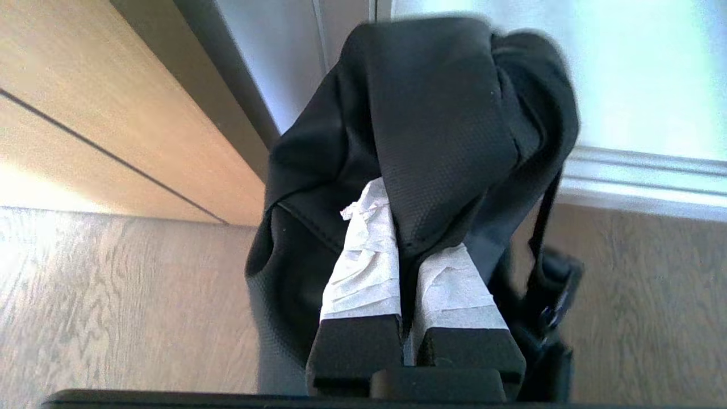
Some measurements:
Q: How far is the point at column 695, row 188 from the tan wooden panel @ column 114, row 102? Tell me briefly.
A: That's roughly 97.4 cm.
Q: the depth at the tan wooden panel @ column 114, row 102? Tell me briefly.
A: 29.7 cm.
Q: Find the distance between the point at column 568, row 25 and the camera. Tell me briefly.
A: Maybe 81.2 cm.
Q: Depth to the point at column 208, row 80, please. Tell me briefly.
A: 30.0 cm.
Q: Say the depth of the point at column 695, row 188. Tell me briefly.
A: I'd estimate 73.4 cm.
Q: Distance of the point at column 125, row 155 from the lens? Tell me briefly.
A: Maybe 41.5 cm.
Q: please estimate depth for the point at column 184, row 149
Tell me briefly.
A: 37.8 cm or so.
